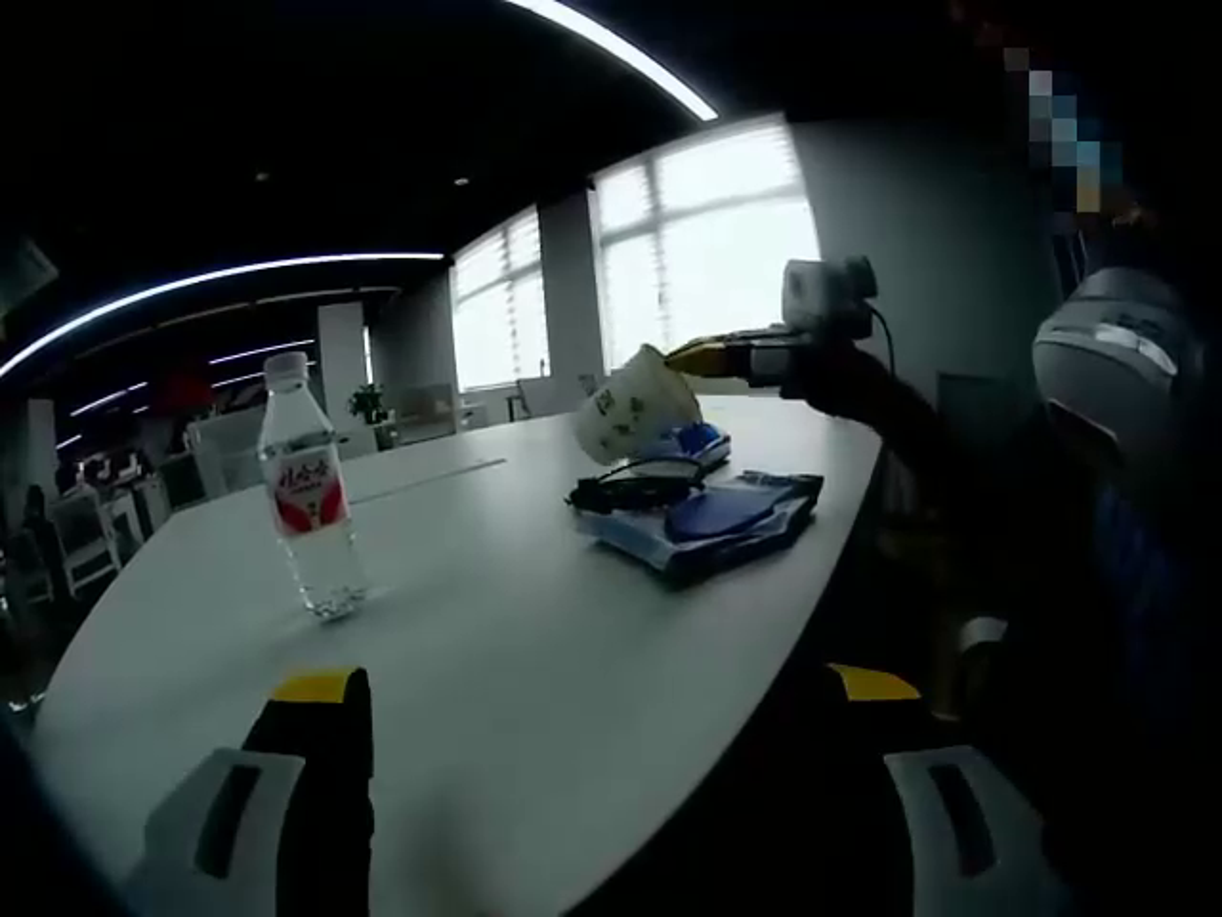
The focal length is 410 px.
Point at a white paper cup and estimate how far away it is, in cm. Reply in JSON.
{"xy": [646, 400], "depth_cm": 28.3}
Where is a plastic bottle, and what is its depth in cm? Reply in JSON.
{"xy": [298, 453], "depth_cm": 19.3}
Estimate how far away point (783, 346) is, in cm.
27.4
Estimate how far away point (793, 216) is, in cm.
189.6
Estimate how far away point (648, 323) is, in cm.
284.5
